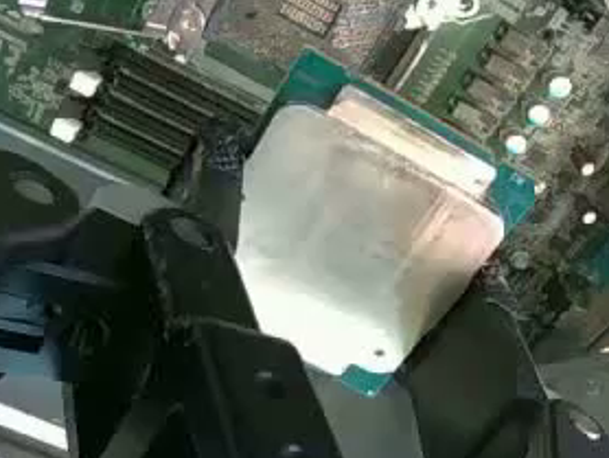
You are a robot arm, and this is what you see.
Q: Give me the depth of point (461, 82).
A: 324 mm
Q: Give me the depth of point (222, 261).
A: 109 mm
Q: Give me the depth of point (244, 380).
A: 84 mm
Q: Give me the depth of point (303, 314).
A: 148 mm
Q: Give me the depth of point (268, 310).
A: 147 mm
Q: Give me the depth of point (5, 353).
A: 102 mm
